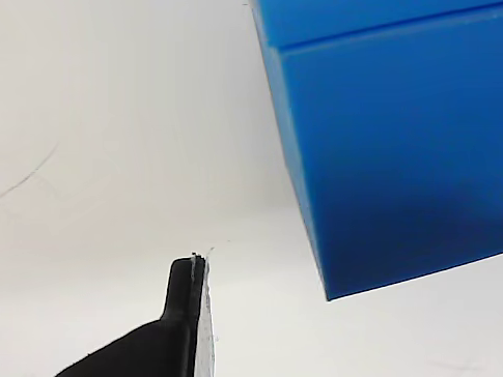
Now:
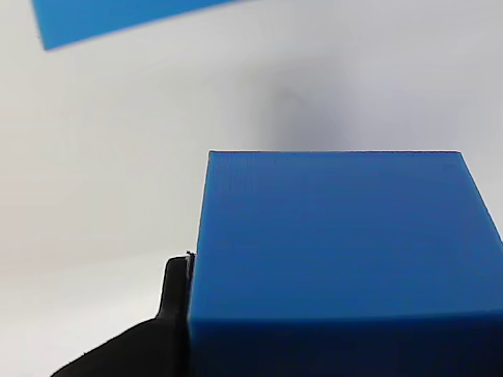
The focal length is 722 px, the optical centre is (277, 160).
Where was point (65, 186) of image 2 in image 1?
[195, 179]
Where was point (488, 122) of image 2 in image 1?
out of view
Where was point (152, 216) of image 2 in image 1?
[283, 210]
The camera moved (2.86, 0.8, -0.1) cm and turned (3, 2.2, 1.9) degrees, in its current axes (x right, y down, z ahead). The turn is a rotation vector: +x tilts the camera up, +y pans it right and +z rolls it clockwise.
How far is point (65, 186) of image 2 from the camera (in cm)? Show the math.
In image 1: (195, 179)
Lens distortion: too large to triangulate
Estimated depth ≈ 18.3 cm
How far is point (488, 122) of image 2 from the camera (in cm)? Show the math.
In image 1: out of view, so can't triangulate
Estimated depth ≈ 19.9 cm
